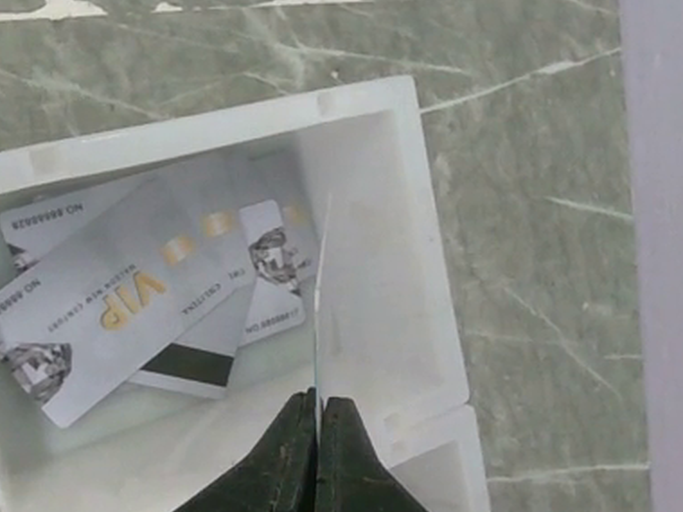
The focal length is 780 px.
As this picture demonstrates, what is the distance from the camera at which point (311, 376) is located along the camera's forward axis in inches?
13.17

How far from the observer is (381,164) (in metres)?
0.28

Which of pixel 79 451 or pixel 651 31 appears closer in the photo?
pixel 79 451

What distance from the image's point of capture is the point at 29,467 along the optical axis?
280mm

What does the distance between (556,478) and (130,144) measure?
308 mm

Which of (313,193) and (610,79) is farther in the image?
(610,79)

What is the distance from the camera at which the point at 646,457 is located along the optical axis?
18.08 inches

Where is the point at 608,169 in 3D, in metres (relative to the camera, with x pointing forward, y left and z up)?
(0.427, -0.146, 0.047)

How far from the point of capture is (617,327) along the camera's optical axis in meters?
0.44

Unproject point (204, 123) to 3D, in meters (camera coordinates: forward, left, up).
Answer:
(0.235, 0.041, 0.039)

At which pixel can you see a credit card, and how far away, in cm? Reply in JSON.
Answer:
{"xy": [320, 300], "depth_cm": 34.0}

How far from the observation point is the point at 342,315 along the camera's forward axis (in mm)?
336

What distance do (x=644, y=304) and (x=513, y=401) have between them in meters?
0.11

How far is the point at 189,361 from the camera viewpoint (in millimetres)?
307

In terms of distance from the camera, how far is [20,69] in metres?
0.28

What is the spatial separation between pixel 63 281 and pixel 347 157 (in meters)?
0.11

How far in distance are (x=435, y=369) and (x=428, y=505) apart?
0.07 meters

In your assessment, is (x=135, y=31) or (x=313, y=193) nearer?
(x=135, y=31)
